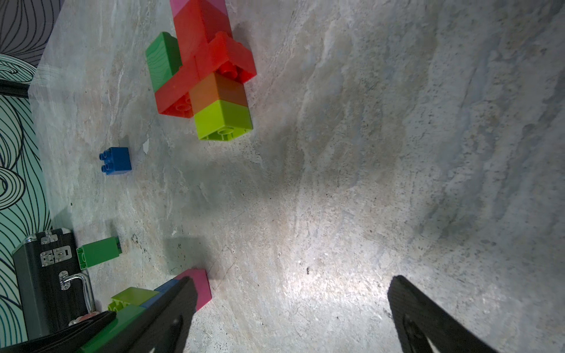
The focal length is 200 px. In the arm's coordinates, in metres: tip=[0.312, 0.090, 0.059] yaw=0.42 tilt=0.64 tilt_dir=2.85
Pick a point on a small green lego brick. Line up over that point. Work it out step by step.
Small green lego brick: pixel (222, 121)
Spot straight below the gripper: (328, 243)
Error right in the image ≈ -0.072 m
Error up in the image ≈ 0.084 m
Image right, in the arm's axes = (cos(yaw), sin(yaw)) = (cos(0.42), sin(0.42)) = (0.913, 0.408)
Image up, in the arm's axes = (-sin(yaw), cos(yaw)) = (-0.408, 0.913)
Move = error right × image right + error up × image up = -0.072 × (0.913, 0.408) + 0.084 × (-0.408, 0.913) = (-0.100, 0.047) m
Goal = tip + move = (0.312, 0.090) + (-0.100, 0.047) = (0.212, 0.137) m
Distance to move = √((-0.100)² + 0.047²) = 0.110 m
Lined up already (within 0.02 m)? 0.110 ≥ 0.02, so no
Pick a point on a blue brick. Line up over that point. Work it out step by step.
Blue brick: pixel (116, 166)
Spot straight below the gripper: (328, 243)
Error right in the image ≈ -0.295 m
Error up in the image ≈ 0.048 m
Image right, in the arm's axes = (cos(yaw), sin(yaw)) = (cos(0.42), sin(0.42)) = (0.913, 0.408)
Image up, in the arm's axes = (-sin(yaw), cos(yaw)) = (-0.408, 0.913)
Move = error right × image right + error up × image up = -0.295 × (0.913, 0.408) + 0.048 × (-0.408, 0.913) = (-0.289, -0.077) m
Goal = tip + move = (0.312, 0.090) + (-0.289, -0.077) = (0.023, 0.013) m
Distance to move = √((-0.289)² + (-0.077)²) = 0.299 m
Lined up already (within 0.02 m)? 0.299 ≥ 0.02, so no
